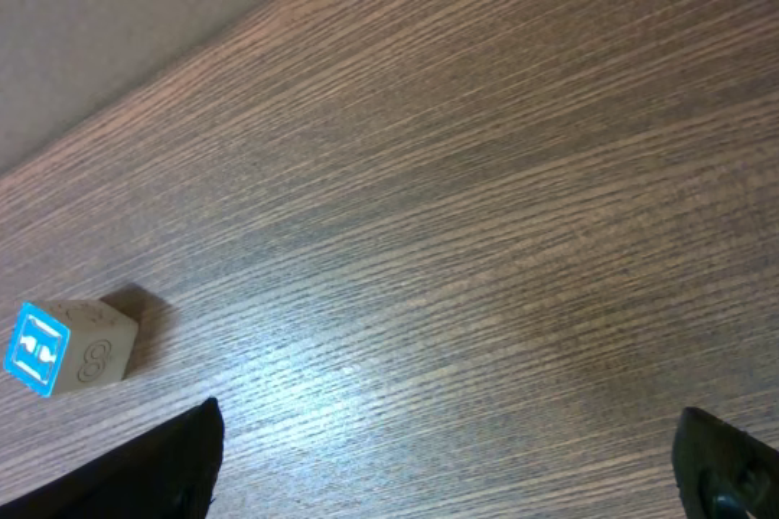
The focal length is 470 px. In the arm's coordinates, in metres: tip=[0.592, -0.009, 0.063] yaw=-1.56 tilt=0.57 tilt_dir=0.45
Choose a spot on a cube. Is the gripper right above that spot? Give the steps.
Cube: pixel (72, 339)
Where the gripper would land: (501, 375)
Gap right in the image ≈ -0.161 m
Gap up in the image ≈ 0.010 m
Image right, in the arm's axes = (cos(yaw), sin(yaw)) = (cos(-1.56), sin(-1.56)) = (0.011, -1.000)
Image up, in the arm's axes = (-sin(yaw), cos(yaw)) = (1.000, 0.011)
Move = gap right · image right + gap up · image up = -0.161 · (0.011, -1.000) + 0.010 · (1.000, 0.011) = (0.008, 0.161) m
New position = tip + move = (0.592, -0.009) + (0.008, 0.161) = (0.600, 0.152) m
Distance to move = √(0.008² + 0.161²) = 0.161 m
Lined up (within 0.02 m)? 0.161 ≥ 0.02, so no
